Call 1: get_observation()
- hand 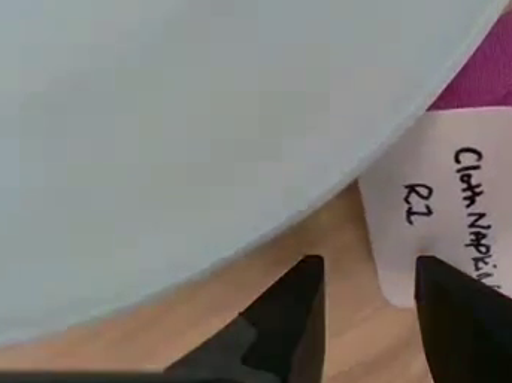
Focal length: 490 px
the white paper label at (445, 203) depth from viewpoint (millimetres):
104
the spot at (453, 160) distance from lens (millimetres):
102
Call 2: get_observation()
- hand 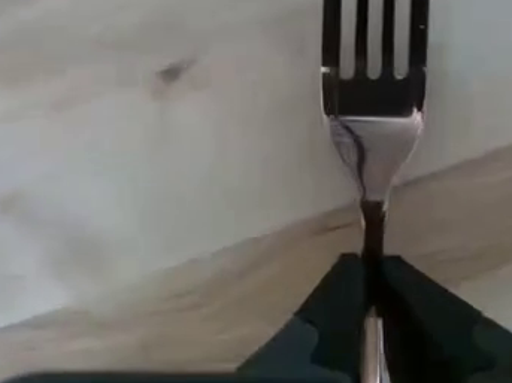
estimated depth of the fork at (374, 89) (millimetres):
97
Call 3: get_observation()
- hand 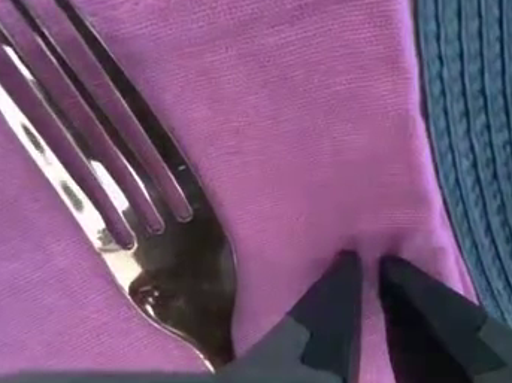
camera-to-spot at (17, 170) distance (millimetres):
98
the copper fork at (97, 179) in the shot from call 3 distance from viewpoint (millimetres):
98
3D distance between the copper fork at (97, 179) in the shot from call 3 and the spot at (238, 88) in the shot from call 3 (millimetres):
32
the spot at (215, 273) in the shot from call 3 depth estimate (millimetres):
102
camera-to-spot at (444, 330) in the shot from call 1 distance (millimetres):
83
